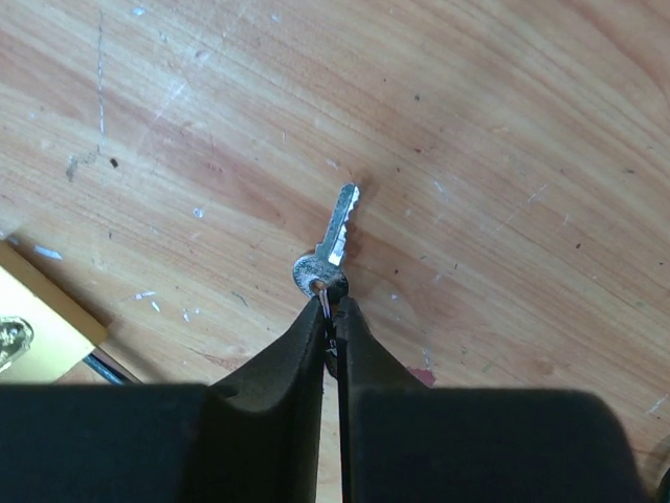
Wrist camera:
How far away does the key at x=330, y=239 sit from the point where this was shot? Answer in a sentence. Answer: The key at x=330, y=239 lies at roughly 5.6 inches from the camera.
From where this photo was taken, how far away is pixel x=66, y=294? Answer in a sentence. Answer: Pixel x=66, y=294 appears at a camera distance of 6.2 inches.
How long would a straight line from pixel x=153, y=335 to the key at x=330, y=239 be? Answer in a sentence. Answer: A string stretched from pixel x=153, y=335 to the key at x=330, y=239 would measure 3.0 inches.
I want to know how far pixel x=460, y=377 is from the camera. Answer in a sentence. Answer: The camera sees pixel x=460, y=377 at a depth of 6.6 inches.
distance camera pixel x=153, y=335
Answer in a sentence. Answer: By my estimate, pixel x=153, y=335 is 6.5 inches from the camera.
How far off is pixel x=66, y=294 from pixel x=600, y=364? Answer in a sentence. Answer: The distance of pixel x=600, y=364 from pixel x=66, y=294 is about 7.6 inches.
